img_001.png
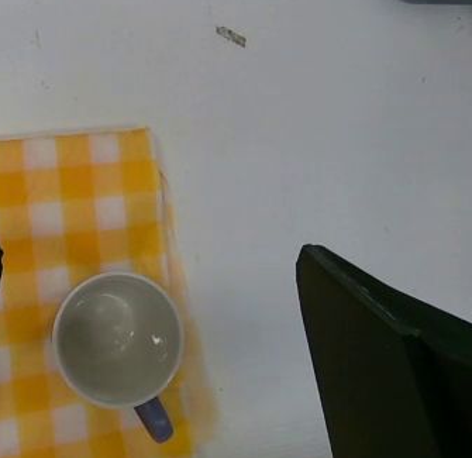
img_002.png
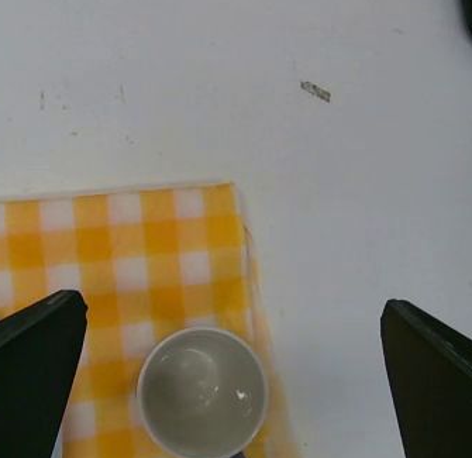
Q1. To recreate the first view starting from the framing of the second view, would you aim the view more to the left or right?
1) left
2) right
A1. 2

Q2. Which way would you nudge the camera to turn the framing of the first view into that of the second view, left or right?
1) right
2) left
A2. 2

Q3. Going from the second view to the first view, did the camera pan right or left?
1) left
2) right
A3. 2

